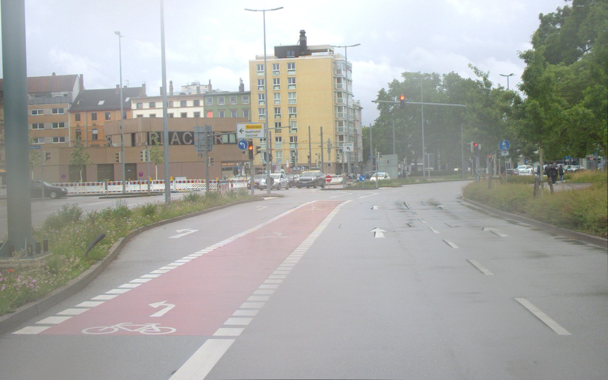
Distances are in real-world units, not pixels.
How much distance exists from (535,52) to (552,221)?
7.49 metres

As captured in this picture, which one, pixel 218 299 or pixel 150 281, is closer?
pixel 218 299

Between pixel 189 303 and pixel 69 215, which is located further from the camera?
pixel 69 215

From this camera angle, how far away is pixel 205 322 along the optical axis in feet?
36.8

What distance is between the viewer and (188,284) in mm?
15105

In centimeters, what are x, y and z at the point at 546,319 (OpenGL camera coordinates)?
(255, -137, -1128)

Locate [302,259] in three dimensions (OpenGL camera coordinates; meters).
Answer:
(0.01, -1.31, -19.63)

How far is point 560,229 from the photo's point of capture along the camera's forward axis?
28.5m

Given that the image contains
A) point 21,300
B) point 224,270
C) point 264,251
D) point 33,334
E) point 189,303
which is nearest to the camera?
point 33,334

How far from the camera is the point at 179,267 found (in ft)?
58.8

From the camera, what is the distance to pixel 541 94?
35608 millimetres

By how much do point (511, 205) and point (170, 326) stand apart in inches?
1229

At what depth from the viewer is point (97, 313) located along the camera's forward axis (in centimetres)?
1204

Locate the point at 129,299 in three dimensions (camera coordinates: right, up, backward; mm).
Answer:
(-2082, -1363, -13098)

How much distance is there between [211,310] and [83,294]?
2.40 m

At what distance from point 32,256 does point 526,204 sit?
83.2 ft

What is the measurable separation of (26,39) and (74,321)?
206 inches

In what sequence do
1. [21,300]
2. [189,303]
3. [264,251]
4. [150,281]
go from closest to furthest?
[21,300] < [189,303] < [150,281] < [264,251]

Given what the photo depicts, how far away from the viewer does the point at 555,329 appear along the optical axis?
1050 cm

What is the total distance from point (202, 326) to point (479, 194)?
146ft

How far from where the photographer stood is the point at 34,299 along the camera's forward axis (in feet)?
38.5

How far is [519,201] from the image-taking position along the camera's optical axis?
3881cm

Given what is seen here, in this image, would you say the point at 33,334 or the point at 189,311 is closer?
the point at 33,334
